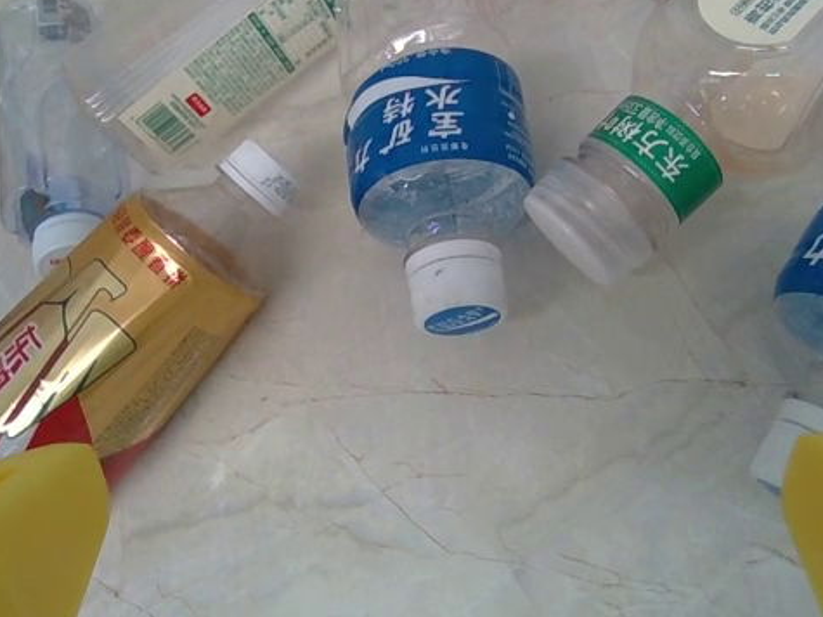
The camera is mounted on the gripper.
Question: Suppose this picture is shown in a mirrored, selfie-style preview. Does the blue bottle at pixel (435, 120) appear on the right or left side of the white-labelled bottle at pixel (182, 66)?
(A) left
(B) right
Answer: (A) left

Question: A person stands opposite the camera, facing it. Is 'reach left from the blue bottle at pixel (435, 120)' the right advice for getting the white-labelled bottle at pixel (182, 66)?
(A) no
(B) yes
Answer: (A) no

